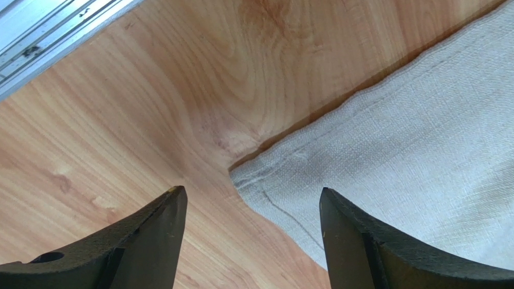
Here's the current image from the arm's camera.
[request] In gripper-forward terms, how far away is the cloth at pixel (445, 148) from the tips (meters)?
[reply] Something like 0.026 m.
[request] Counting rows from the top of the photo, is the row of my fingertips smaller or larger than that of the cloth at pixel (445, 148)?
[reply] The row number is larger for the fingertips.
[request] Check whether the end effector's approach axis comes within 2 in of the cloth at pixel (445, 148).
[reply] Nope
